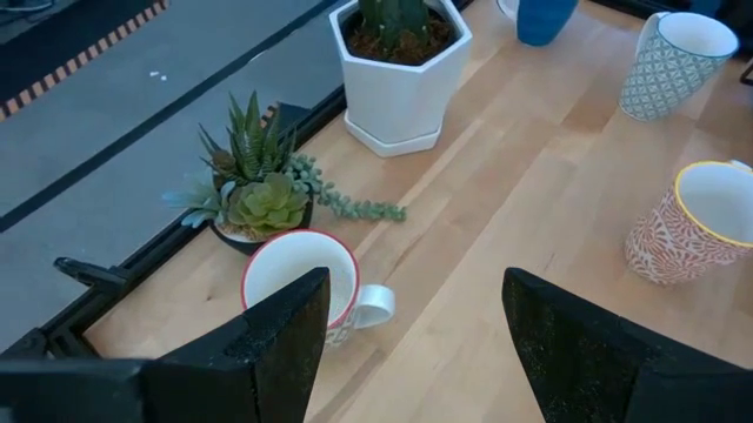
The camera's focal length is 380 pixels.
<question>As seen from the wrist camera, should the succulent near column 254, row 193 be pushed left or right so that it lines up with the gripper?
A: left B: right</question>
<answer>B</answer>
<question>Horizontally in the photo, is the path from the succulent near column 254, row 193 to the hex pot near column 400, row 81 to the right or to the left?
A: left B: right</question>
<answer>B</answer>
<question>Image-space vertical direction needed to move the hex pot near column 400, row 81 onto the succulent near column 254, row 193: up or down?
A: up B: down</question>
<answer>B</answer>
